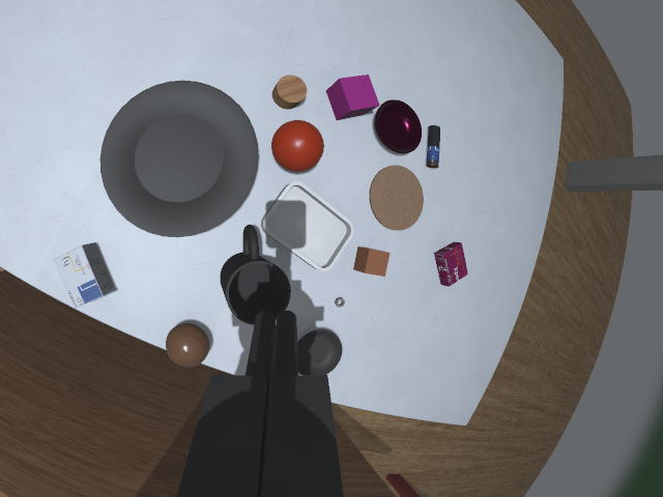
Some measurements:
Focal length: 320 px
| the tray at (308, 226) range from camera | 439 mm. |
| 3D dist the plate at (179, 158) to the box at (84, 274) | 185 mm. |
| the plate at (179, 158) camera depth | 363 mm. |
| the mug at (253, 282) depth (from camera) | 414 mm. |
